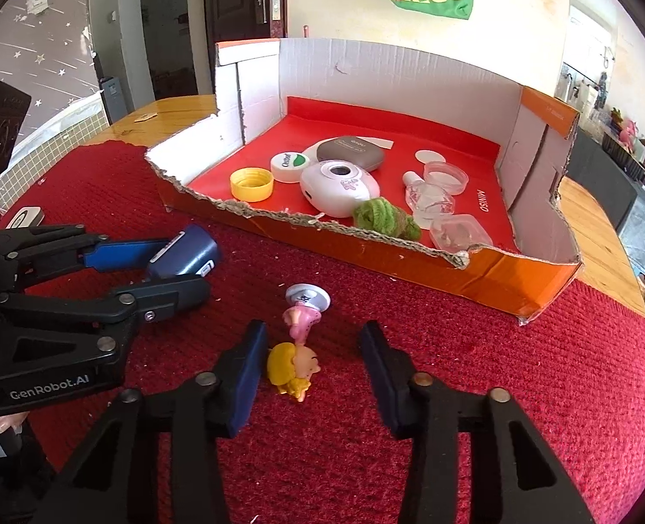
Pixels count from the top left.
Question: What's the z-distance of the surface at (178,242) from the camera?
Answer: 12.5 centimetres

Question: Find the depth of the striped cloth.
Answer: no striped cloth visible

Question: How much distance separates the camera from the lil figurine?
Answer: 9.6 centimetres

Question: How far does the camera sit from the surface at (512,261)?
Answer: 8.8 centimetres

